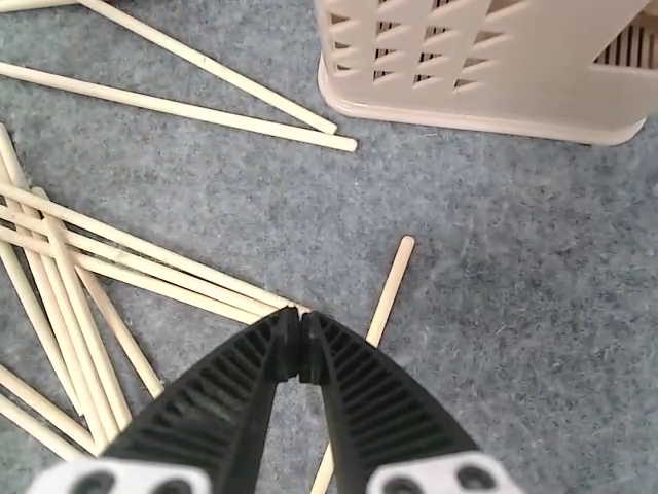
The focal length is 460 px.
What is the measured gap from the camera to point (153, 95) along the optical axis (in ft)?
0.718

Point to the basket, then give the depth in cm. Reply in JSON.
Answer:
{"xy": [494, 72], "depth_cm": 16.4}

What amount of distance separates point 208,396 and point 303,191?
127 millimetres

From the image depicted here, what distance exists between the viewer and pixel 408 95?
0.190 meters

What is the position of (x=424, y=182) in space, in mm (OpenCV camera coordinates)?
(38, -29, 206)

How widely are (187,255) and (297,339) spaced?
10.0 centimetres

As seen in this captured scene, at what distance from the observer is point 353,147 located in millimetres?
206

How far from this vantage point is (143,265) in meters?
0.204

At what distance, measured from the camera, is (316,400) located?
0.196 metres

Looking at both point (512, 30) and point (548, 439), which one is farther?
point (548, 439)

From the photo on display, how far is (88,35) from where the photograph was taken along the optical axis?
22.5cm

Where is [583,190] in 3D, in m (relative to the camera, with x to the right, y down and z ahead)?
(0.106, -0.024, 0.201)

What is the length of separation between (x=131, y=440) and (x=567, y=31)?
0.498 ft

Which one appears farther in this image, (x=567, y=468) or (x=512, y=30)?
(x=567, y=468)

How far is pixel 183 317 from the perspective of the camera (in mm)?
204

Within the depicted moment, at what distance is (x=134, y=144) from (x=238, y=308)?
0.091 m

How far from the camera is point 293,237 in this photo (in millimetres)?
206

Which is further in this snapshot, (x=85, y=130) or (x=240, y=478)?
(x=85, y=130)
